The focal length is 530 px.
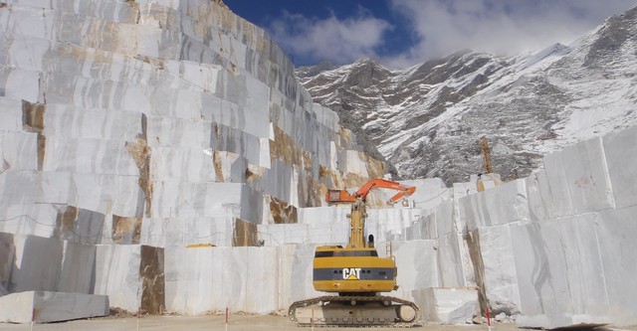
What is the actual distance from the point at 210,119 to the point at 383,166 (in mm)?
23221

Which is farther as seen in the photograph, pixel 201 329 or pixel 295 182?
pixel 295 182

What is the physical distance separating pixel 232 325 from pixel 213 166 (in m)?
14.6

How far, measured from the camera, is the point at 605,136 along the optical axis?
1173 centimetres

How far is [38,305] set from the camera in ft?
51.7

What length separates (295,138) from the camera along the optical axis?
131ft

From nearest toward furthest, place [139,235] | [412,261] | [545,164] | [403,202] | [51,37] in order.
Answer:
[545,164] < [412,261] < [139,235] < [51,37] < [403,202]

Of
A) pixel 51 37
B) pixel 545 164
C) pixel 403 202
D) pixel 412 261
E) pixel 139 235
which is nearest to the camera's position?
pixel 545 164

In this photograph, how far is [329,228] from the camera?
27.2m

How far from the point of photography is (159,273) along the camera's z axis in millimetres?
21672

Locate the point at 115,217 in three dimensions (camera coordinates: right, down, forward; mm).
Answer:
(-9458, 2417, 24906)

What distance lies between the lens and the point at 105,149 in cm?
2727

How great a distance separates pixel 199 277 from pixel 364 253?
8.92m

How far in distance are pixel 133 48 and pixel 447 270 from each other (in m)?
24.6

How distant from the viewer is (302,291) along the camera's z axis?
21.3 metres

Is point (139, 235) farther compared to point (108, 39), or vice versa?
point (108, 39)

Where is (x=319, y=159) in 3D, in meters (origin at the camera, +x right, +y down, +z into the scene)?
(0.12, -0.49, 43.50)

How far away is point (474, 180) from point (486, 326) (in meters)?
30.0

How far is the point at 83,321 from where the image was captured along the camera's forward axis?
17281 millimetres

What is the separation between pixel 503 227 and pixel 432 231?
5688mm

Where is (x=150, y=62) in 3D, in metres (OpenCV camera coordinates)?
(-10.43, -6.44, 33.19)

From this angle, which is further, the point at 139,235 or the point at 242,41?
the point at 242,41

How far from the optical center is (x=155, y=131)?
2978cm
